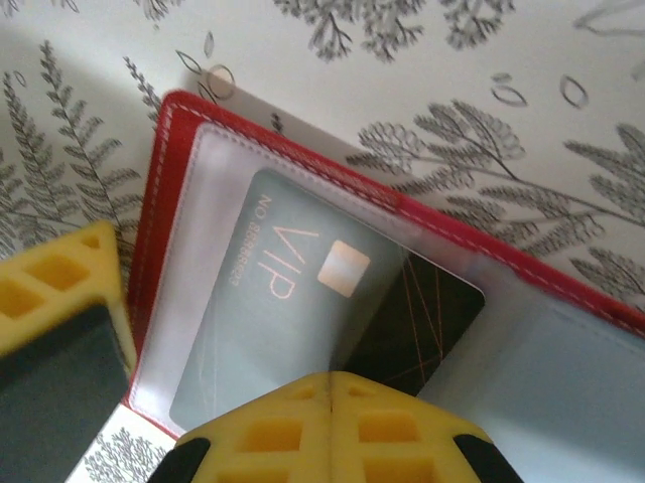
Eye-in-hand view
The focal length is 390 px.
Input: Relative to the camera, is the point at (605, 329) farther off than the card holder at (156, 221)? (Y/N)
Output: N.
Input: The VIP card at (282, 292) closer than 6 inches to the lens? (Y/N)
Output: Y.
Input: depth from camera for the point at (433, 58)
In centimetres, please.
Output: 7 centimetres.
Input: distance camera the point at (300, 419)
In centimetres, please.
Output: 7 centimetres.
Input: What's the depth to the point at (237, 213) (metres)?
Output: 0.09 metres.
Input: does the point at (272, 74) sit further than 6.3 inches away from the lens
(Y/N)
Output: N.
